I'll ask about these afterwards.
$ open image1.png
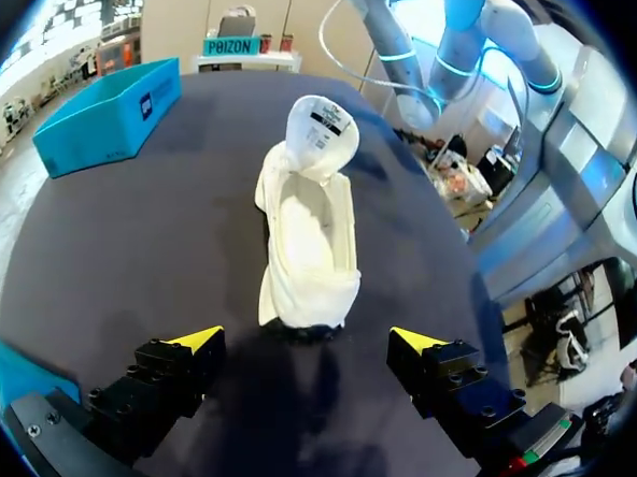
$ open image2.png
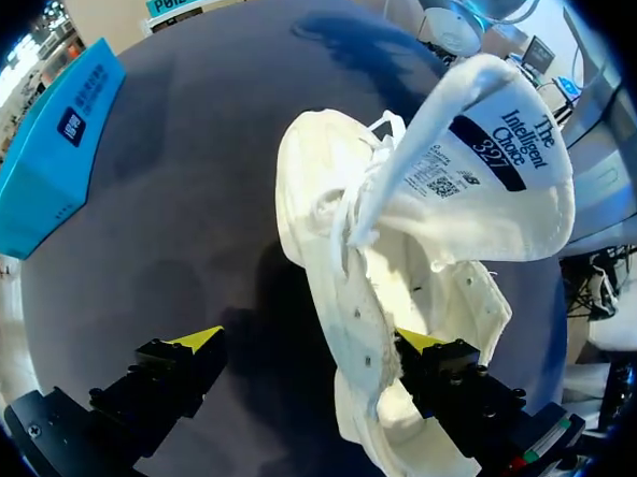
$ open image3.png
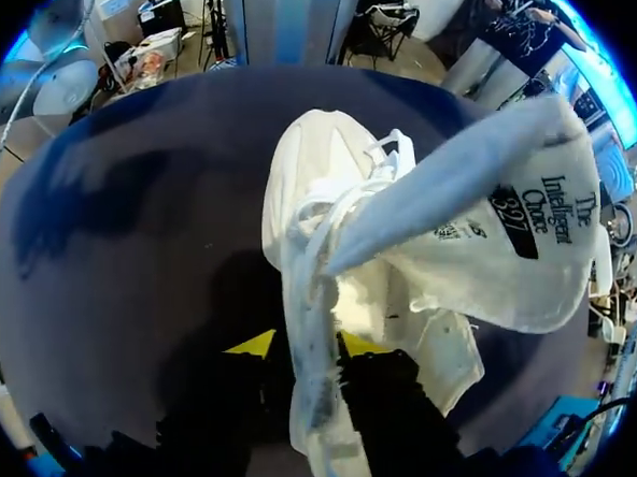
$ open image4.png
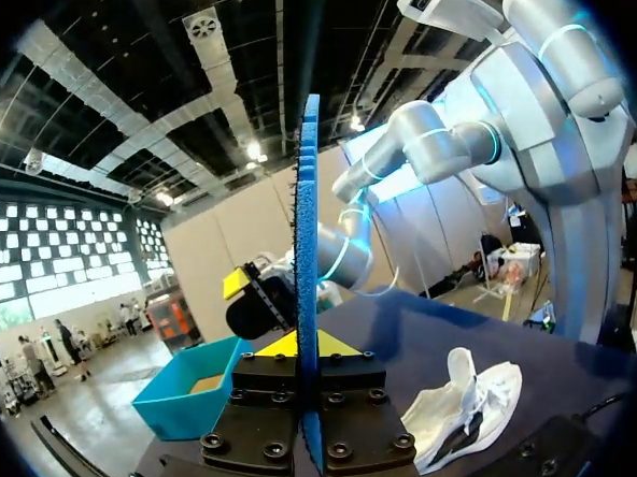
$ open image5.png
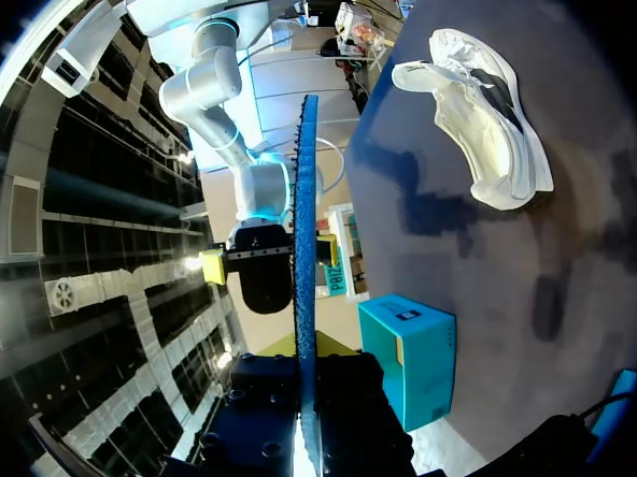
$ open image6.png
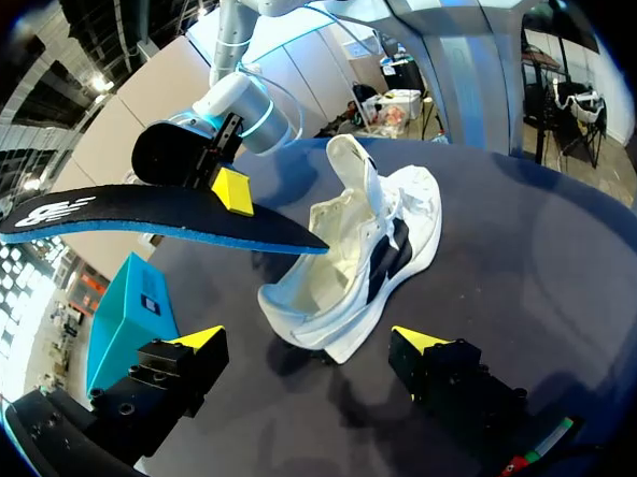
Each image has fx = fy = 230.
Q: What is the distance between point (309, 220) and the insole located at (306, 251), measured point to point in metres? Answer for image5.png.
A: 0.011 metres
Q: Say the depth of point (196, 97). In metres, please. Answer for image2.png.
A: 0.232 metres
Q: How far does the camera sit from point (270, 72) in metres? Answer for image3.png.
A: 0.228 metres
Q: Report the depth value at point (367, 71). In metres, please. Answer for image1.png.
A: 1.673 metres
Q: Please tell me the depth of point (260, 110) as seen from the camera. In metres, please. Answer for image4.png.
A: 4.818 metres
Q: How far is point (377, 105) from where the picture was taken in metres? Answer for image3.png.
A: 0.234 metres
